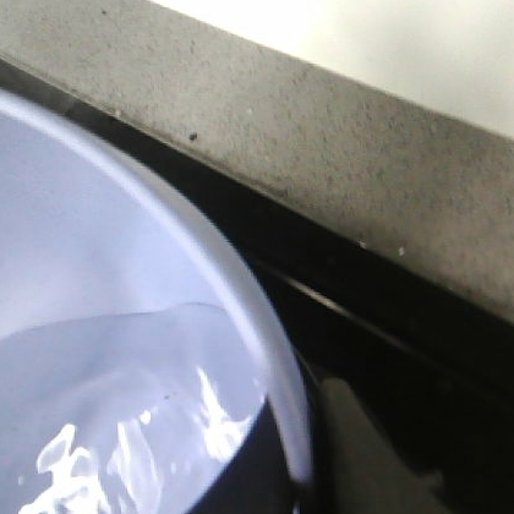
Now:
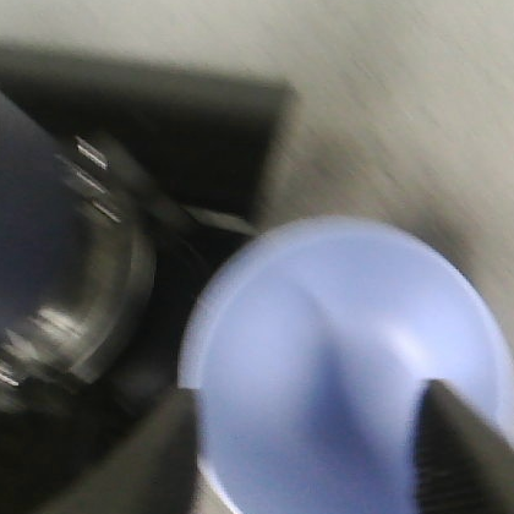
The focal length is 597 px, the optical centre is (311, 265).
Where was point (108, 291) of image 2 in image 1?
out of view
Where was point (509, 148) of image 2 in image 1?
out of view
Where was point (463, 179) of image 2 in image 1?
out of view
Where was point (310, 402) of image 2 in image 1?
out of view
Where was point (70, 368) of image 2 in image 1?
out of view
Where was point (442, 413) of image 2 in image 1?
on the gripper
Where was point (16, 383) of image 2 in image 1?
out of view
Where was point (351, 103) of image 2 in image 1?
out of view
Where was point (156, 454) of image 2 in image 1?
on the gripper
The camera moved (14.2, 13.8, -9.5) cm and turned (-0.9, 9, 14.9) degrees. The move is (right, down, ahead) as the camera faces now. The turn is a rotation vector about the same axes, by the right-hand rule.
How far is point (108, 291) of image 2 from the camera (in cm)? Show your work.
In image 1: out of view, so can't triangulate
Estimated depth ~ 37.9 cm
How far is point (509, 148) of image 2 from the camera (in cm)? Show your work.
In image 1: out of view, so can't triangulate
Estimated depth ~ 37.1 cm
